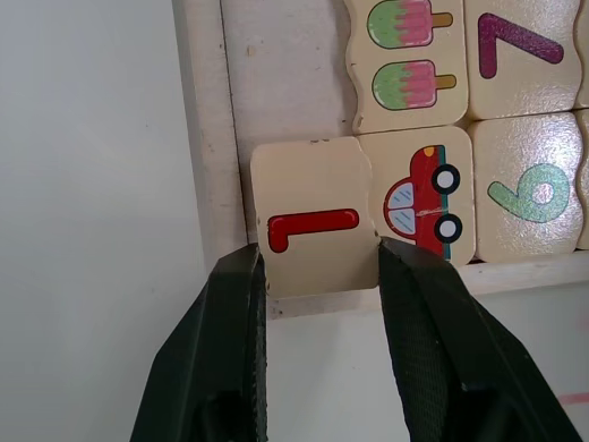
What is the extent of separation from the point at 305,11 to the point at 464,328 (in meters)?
0.08

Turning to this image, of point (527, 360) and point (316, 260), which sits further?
point (316, 260)

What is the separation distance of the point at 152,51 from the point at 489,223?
9.2 centimetres

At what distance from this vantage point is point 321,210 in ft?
0.32

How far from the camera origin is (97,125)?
104mm

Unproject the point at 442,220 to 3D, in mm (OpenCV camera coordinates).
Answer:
(36, 0, 110)

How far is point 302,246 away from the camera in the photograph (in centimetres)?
9.8

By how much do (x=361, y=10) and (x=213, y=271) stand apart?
2.67 inches

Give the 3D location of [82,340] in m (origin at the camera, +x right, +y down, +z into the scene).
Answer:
(-0.054, 0.030, 0.112)

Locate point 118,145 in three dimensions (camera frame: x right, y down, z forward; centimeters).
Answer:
(-4.3, -1.8, 10.5)

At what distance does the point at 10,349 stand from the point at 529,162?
138 millimetres

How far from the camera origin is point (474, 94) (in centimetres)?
10.6

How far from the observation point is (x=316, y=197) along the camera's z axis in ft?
0.32

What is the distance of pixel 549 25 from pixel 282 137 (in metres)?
0.07

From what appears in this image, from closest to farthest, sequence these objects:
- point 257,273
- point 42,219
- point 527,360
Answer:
point 527,360 < point 257,273 < point 42,219

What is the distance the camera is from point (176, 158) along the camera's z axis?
106mm

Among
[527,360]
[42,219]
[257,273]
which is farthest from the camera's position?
[42,219]

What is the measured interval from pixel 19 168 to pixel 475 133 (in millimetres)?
110

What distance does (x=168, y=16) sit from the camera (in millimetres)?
101

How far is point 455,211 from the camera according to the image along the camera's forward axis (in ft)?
0.36

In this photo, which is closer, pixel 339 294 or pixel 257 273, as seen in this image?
pixel 257 273

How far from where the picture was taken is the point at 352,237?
0.10 metres

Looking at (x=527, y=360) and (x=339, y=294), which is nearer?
(x=527, y=360)
